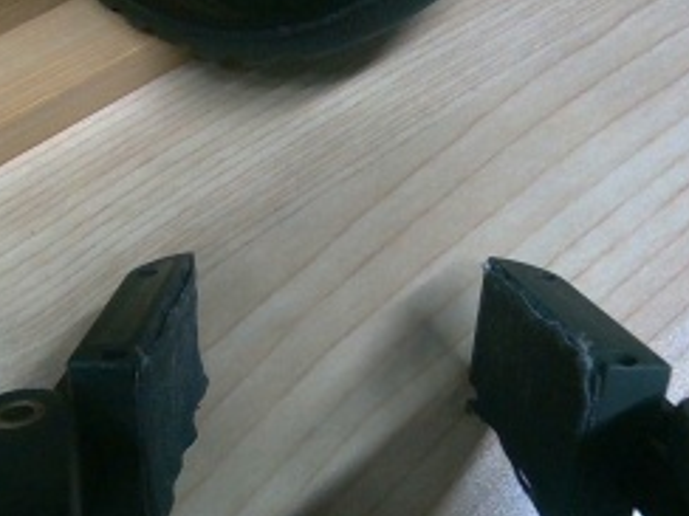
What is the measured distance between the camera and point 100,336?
0.069 meters

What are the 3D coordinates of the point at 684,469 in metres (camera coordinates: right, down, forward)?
(0.034, 0.021, 0.064)

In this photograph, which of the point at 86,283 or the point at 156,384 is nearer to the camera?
the point at 156,384

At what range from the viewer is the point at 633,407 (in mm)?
69

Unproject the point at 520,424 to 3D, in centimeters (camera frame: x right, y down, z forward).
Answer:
(2.3, 2.2, 8.3)

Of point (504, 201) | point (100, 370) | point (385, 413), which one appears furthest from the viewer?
point (504, 201)

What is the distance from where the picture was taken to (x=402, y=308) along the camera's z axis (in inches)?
4.50

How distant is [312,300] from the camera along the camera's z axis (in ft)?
0.371

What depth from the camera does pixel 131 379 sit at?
0.064 metres

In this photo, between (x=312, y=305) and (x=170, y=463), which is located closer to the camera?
(x=170, y=463)

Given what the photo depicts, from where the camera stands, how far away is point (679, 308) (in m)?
0.120

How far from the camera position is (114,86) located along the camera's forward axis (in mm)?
124

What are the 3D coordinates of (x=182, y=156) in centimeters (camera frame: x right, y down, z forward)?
(-3.3, -2.1, 12.3)

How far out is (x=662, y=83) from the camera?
0.472ft

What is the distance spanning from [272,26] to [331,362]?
0.193 feet

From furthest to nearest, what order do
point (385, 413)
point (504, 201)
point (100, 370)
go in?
point (504, 201)
point (385, 413)
point (100, 370)

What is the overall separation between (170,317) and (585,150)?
0.317 feet

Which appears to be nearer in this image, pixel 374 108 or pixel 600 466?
pixel 600 466

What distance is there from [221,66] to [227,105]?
0.42 inches

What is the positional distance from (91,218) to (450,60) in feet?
0.277

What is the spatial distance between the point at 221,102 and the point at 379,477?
8.2 centimetres

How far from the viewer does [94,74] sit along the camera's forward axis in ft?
0.389

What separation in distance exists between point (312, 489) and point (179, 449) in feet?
0.094
